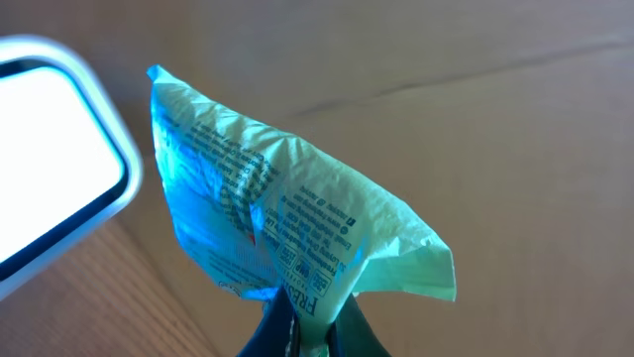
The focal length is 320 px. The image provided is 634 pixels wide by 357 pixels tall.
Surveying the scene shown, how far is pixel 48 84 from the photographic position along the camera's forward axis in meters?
0.142

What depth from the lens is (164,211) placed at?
0.921 feet

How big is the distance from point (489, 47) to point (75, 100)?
0.747 feet

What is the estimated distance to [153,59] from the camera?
211mm

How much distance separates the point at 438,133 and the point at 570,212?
5.06 inches

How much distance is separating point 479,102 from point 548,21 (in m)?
0.055

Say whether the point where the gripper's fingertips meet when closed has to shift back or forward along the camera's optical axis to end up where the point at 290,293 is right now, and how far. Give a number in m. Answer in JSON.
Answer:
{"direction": "back", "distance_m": 0.017}

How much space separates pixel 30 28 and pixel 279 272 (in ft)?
0.796

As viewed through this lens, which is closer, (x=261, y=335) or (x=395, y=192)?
(x=261, y=335)

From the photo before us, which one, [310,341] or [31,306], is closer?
[310,341]

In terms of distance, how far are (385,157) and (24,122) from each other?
0.204 meters

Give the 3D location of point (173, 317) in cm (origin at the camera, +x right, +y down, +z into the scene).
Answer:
(-13.4, 13.5, 30.5)

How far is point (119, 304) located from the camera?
0.251 metres

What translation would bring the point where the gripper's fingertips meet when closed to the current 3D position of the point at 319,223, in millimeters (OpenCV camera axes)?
(2, -23, -14)

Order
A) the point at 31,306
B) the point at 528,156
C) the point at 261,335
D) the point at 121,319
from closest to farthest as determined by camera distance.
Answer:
the point at 261,335 → the point at 31,306 → the point at 528,156 → the point at 121,319

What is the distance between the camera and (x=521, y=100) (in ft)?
0.680

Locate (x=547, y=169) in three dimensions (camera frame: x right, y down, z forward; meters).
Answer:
(0.169, -0.006, 0.230)

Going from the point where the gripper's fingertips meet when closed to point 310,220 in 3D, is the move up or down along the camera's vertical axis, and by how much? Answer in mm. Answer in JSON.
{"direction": "up", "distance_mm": 24}

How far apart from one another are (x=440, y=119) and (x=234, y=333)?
1.056ft

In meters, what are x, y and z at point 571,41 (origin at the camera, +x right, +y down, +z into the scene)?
(0.151, -0.080, 0.187)

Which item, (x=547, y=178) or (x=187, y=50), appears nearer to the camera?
(x=187, y=50)

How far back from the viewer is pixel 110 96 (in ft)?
0.741

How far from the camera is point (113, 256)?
10.05 inches

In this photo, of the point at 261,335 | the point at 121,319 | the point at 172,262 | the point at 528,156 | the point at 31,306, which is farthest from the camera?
the point at 172,262

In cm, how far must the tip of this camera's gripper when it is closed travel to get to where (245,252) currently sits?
2.4

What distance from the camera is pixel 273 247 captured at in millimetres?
83

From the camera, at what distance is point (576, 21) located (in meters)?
0.181
